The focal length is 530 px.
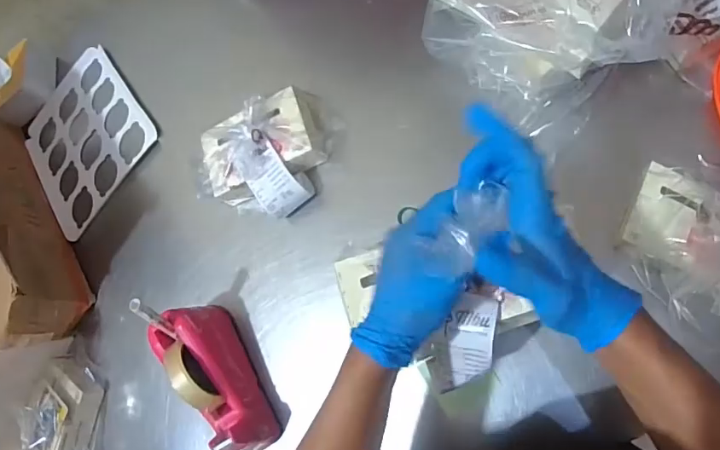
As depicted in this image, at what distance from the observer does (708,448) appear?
279 mm

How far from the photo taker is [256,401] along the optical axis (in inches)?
24.71

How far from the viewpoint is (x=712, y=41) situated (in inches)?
21.47

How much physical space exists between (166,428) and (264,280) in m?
0.287

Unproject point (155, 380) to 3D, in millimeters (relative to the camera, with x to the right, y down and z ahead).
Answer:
(-323, 234, 746)

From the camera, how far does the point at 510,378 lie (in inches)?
22.93

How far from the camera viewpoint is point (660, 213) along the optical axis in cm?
50.0

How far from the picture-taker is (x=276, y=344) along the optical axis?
2.246ft

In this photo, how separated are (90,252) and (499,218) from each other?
728 mm

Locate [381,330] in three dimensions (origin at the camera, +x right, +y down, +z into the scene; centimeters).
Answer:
(1.6, 7.9, 38.6)

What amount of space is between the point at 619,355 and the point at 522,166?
0.480 ft

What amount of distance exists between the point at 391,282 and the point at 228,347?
0.357 m

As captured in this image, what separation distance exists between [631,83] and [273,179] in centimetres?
50.4

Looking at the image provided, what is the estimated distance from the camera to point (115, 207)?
0.832 m

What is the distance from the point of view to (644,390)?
30.7 cm

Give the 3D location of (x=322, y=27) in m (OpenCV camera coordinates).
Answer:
(-0.080, -0.391, 0.983)

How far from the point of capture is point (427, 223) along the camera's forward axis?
379 mm
